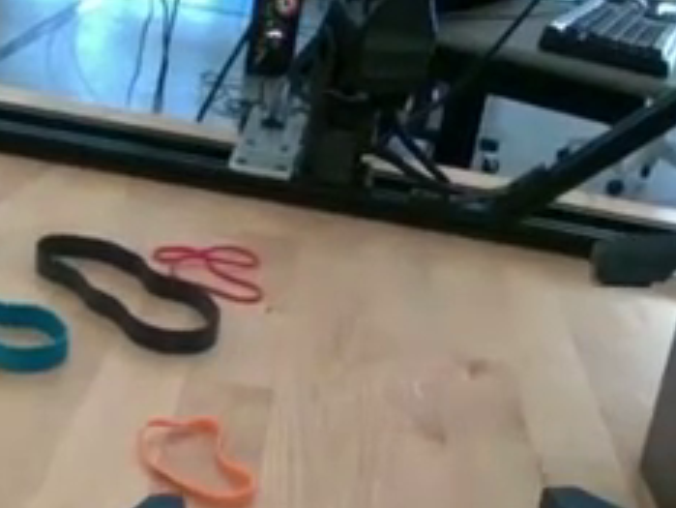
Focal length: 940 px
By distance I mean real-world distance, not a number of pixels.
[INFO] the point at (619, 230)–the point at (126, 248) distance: 425 millimeters
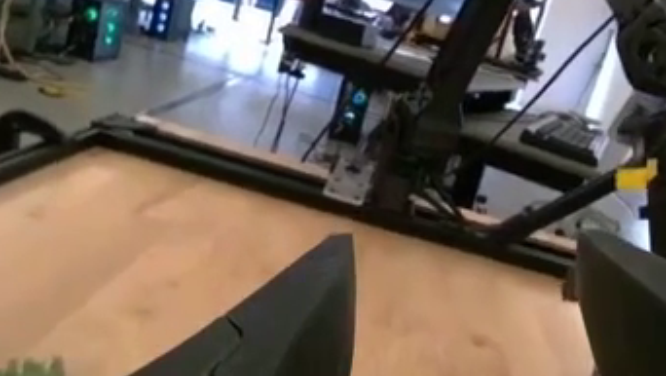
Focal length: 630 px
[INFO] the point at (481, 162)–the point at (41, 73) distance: 3978 millimeters
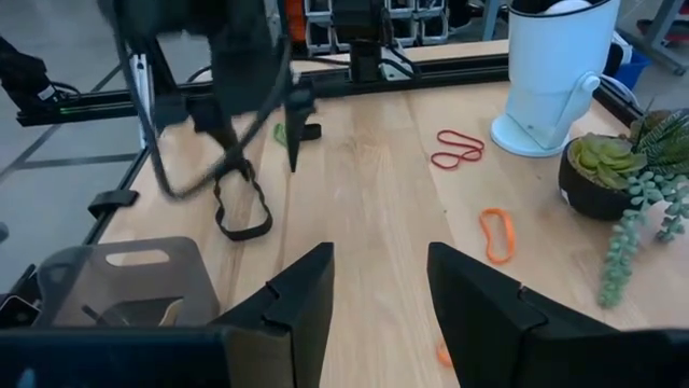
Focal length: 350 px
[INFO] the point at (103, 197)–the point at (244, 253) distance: 235 millimeters
